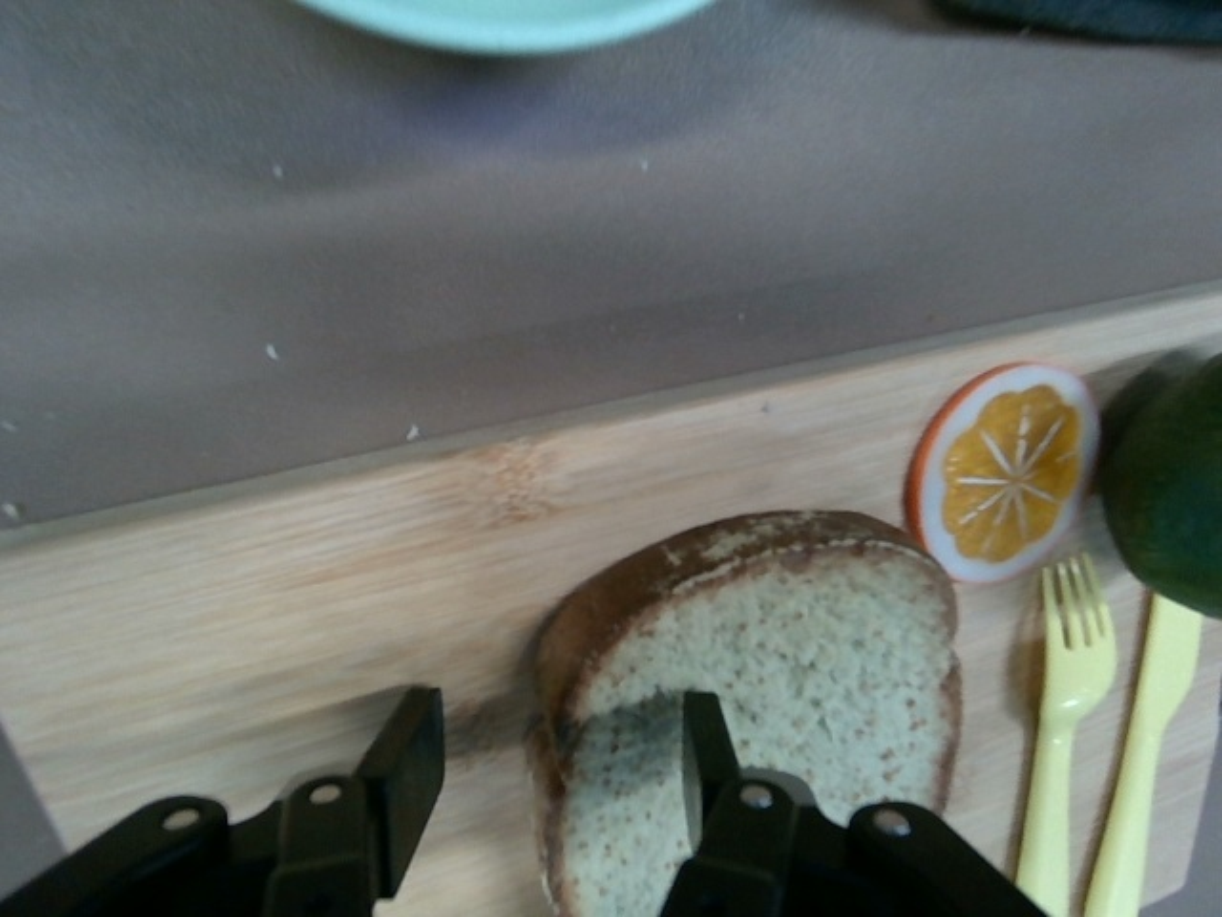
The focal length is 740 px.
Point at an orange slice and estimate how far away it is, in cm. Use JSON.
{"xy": [999, 476], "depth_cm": 18.2}
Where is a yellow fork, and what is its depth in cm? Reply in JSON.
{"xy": [1079, 639], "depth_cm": 20.2}
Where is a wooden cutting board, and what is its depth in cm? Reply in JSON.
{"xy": [218, 644], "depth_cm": 13.8}
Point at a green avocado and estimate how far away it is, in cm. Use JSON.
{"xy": [1159, 467], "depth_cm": 16.6}
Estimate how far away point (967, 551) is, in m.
0.187
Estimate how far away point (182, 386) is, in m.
0.136
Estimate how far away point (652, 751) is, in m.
0.157
